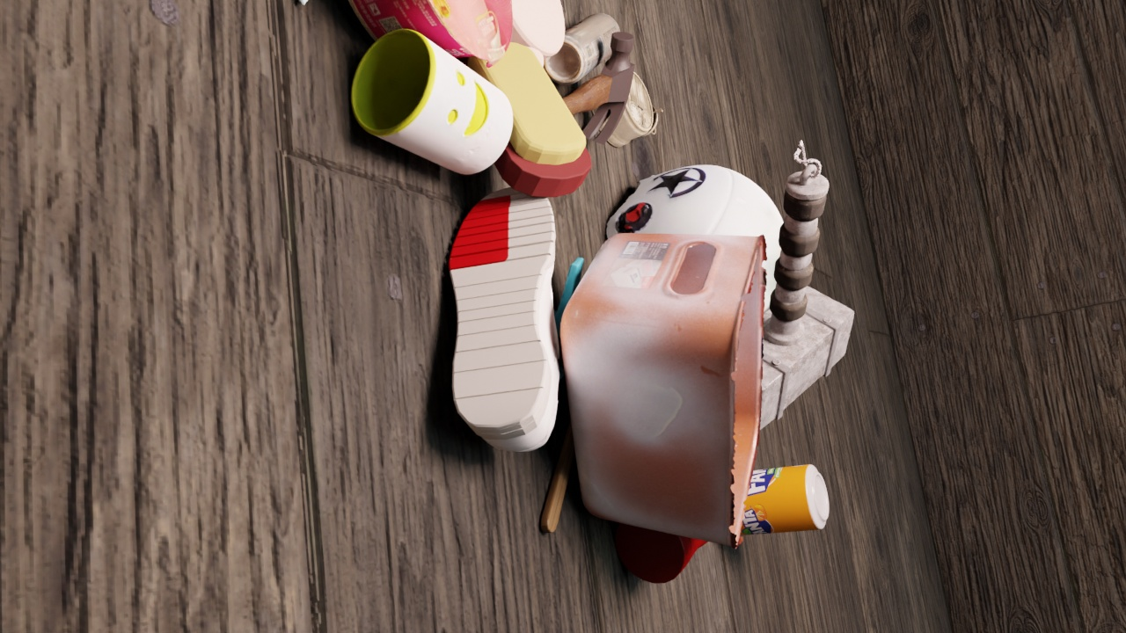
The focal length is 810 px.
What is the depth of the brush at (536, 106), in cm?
71.7
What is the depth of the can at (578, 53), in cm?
94.0
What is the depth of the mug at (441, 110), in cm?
64.3
